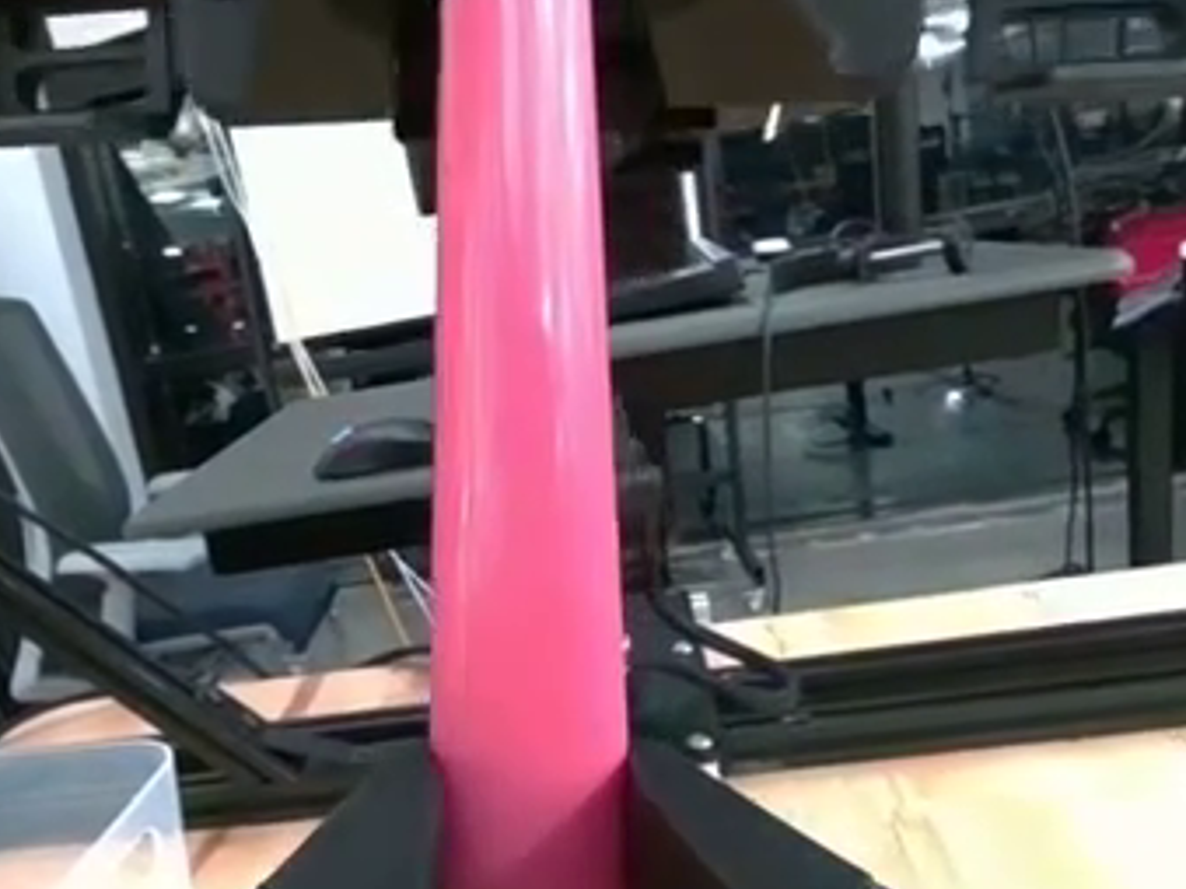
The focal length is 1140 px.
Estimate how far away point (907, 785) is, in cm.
45.1
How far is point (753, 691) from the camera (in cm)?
50.6
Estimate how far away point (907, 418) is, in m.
4.048
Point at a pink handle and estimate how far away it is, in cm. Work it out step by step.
Position in the image: (530, 666)
Opposite edges: (435, 516), (613, 516)
Apparent span = 613 - 435 = 178 px
True span: about 1.6 cm
Distance = focal length * true span / apparent span = 1140 * 1.6 / 178 = 10.2 cm
